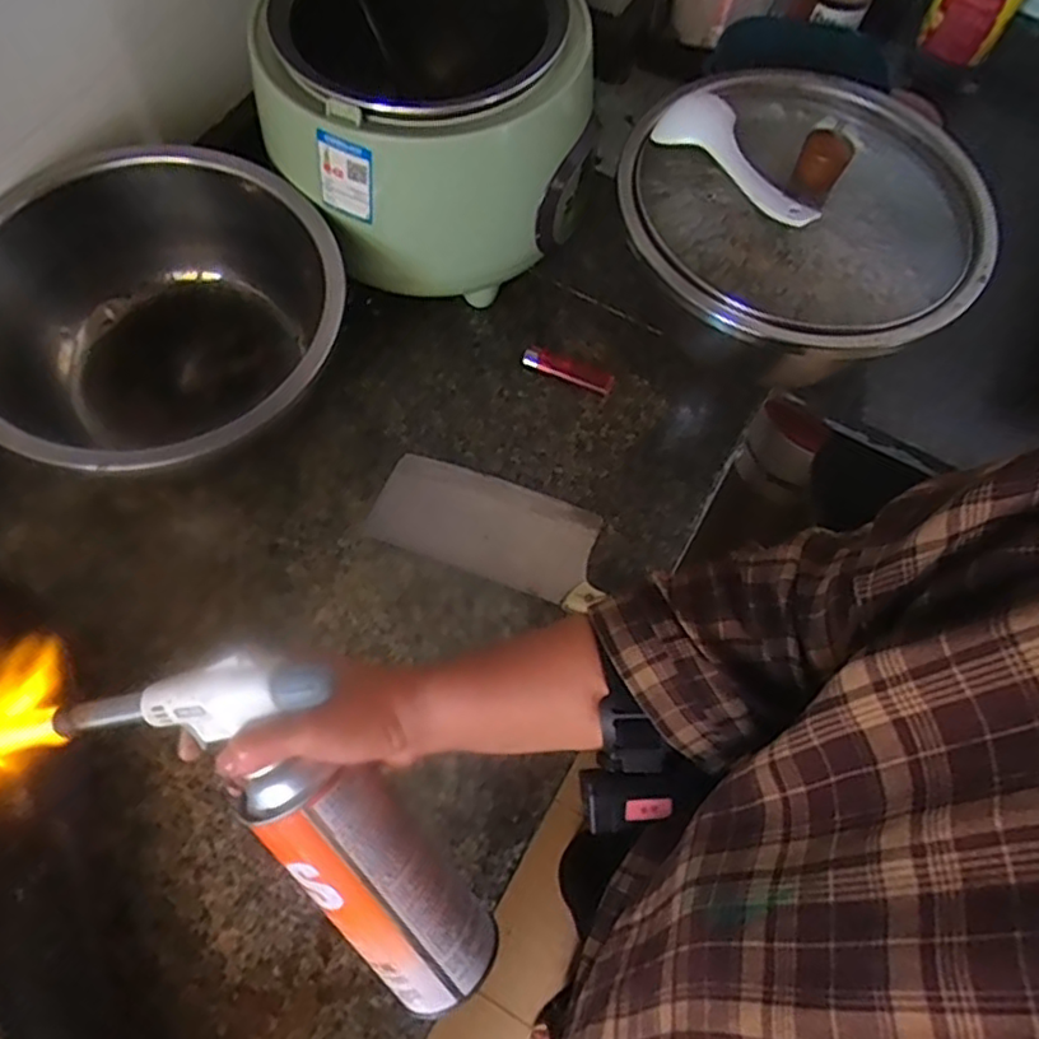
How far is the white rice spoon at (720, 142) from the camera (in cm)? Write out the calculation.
Edges: (662, 113), (820, 215)
Actual size across the view ≈ 15.7 cm
Size in the image = √((820 − 662)² + (215 − 113)²) = 188 px
Focal length ≈ 740 px
Distance = focal length × actual size / size in the image = 740 × 15.7 / 188 = 61.8 cm
